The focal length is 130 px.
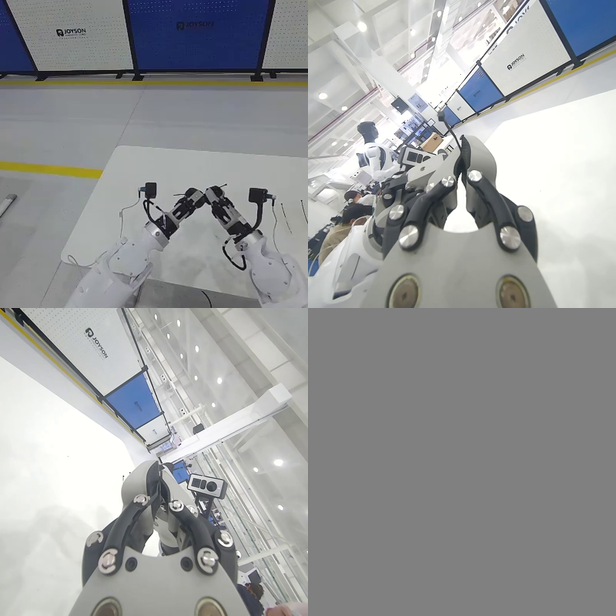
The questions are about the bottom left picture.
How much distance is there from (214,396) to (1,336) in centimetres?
451.0

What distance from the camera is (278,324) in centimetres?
235.9

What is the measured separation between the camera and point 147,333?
481.4 centimetres

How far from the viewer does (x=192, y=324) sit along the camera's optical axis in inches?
145.50

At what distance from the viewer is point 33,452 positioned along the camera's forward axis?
24.6 centimetres

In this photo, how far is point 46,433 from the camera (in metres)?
0.293

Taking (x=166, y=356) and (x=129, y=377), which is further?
(x=166, y=356)

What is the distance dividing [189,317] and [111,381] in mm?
3827

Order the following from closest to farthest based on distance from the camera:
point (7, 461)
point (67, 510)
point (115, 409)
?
point (7, 461), point (67, 510), point (115, 409)

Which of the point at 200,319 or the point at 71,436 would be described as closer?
the point at 71,436

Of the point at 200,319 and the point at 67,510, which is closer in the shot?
the point at 67,510

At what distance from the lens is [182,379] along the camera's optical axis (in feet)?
15.915

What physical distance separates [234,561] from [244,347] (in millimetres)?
4015

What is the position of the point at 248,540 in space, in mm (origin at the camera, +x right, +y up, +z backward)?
(3290, -2752, -4437)

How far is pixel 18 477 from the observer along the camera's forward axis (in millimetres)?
206

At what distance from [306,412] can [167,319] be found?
16.109 feet

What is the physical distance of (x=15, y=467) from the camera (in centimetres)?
20.9

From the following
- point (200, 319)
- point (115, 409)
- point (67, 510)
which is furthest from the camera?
point (200, 319)

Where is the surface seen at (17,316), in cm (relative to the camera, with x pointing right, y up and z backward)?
(-118.8, 126.9, -118.5)

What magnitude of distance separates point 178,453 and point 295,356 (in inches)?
105.86

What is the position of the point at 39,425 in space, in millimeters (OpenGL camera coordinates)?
(-245, 78, -284)

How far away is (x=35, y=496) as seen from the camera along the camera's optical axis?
216 mm

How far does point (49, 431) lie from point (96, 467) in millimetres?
148
